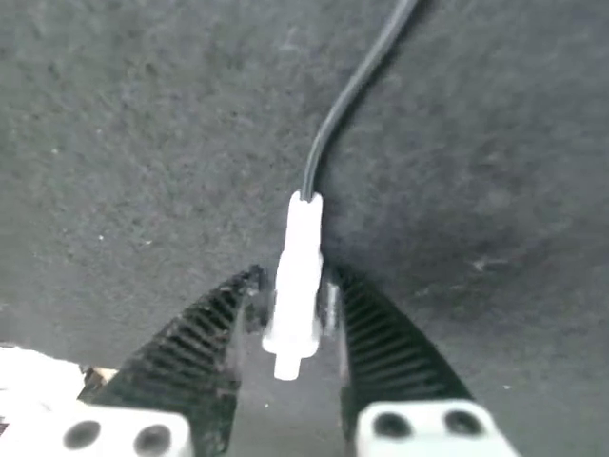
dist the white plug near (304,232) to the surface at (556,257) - 57 millimeters
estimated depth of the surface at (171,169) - 109 millimeters
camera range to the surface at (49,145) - 114 millimeters
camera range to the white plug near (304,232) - 103 millimeters
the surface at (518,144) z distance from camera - 84 millimeters
